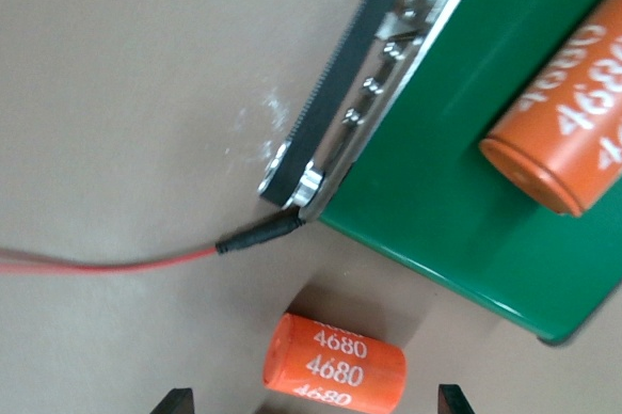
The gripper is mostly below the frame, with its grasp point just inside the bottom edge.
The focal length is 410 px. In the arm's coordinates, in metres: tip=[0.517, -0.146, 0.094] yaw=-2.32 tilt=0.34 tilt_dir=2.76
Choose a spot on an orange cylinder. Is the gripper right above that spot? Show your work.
Orange cylinder: at (605, 96)
Where the gripper would land: (306, 273)
Offset right in the picture ≈ 0.104 m
Offset up in the picture ≈ 0.109 m
Picture right, in the arm's axes = (cos(yaw), sin(yaw)) = (cos(-2.32), sin(-2.32)) = (-0.681, -0.732)
Picture up, in the arm's axes = (-sin(yaw), cos(yaw)) = (0.732, -0.681)
Move = offset right × picture right + offset up × picture up = 0.104 × (-0.681, -0.732) + 0.109 × (0.732, -0.681) = (0.009, -0.150) m
New position = tip + move = (0.517, -0.146) + (0.009, -0.150) = (0.526, -0.296) m
Length of the move = √(0.009² + (-0.150)²) = 0.150 m
Lined up (within 0.02 m)? 0.150 ≥ 0.02, so no
